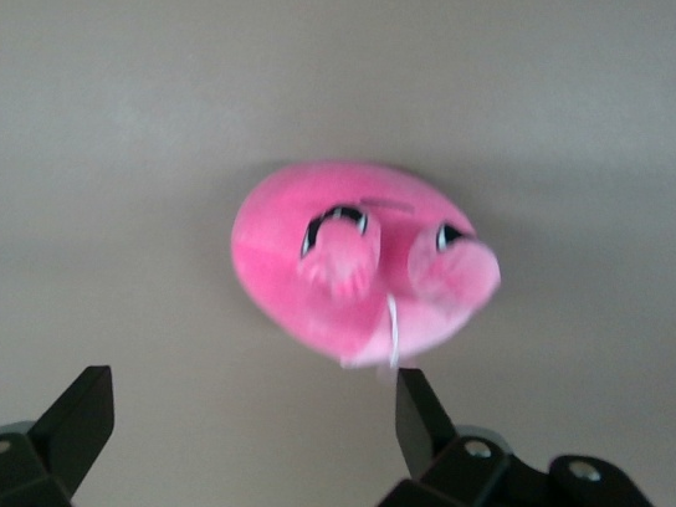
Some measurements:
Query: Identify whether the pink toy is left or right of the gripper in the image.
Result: Right for the pink toy.
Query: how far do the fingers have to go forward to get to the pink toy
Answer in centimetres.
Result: Approx. 10.0 centimeters.
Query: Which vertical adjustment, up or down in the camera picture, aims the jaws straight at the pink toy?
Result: Up, in the camera frame.
